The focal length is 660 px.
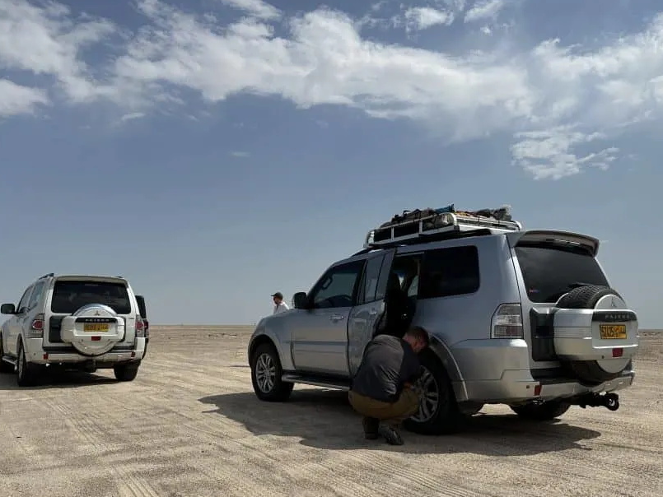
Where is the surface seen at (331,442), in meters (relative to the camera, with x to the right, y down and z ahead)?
(0.00, 1.96, 6.59)

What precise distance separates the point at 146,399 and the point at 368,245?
4.30 metres

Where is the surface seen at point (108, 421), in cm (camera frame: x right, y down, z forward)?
(-271, 211, 783)

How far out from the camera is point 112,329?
39.2 ft

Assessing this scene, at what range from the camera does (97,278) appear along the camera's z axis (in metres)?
12.4

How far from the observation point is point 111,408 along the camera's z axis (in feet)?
29.5

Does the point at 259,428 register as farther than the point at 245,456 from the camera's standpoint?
Yes

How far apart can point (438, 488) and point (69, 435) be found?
4.20 metres

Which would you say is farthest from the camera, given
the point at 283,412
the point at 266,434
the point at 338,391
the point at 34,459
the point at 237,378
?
the point at 237,378

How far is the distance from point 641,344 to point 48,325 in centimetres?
2303

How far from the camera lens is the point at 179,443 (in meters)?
6.48

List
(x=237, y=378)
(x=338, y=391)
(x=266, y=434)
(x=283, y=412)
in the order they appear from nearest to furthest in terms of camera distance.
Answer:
1. (x=266, y=434)
2. (x=283, y=412)
3. (x=338, y=391)
4. (x=237, y=378)

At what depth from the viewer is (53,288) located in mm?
11884

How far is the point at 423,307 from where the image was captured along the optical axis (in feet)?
23.3

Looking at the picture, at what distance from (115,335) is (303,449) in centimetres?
688

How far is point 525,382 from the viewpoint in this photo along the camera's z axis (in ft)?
20.0

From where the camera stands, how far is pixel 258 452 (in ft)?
19.8

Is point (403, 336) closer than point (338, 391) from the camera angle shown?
Yes

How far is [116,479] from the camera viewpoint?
16.8ft

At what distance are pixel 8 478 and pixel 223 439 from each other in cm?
210

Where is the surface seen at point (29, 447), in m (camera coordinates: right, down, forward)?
(-3.00, 1.98, 6.37)

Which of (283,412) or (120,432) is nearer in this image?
(120,432)

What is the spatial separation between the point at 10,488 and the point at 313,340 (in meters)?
4.39
